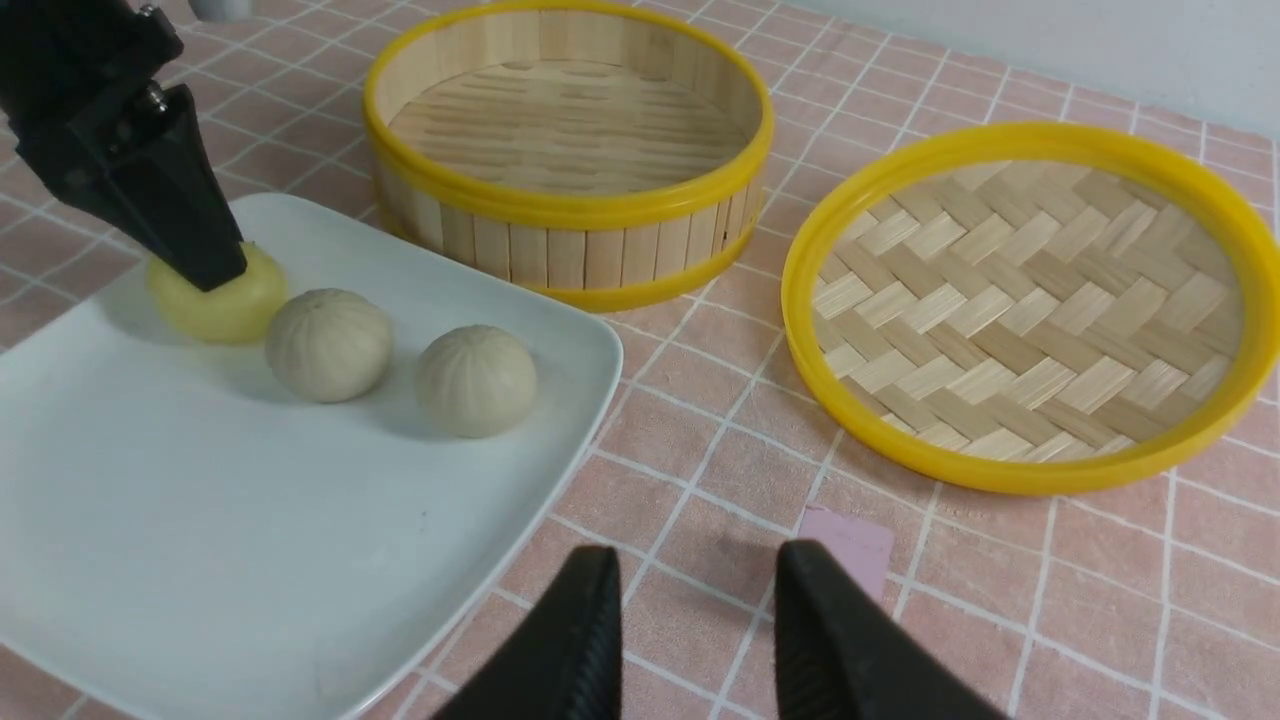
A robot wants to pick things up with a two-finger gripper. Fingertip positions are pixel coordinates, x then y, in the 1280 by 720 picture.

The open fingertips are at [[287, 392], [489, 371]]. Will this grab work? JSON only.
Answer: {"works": false, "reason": "finger_hits_object"}

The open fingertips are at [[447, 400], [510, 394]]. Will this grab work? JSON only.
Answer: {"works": false, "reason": "too_narrow"}

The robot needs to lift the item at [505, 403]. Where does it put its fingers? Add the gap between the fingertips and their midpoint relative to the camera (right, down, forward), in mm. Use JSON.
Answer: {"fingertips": [[393, 430], [558, 375]], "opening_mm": 77, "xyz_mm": [-79, 11, 398]}

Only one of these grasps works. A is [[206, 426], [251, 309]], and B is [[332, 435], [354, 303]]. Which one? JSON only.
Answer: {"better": "B", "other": "misses"}

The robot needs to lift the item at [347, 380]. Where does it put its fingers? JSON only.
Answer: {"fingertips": [[299, 435], [390, 306]]}

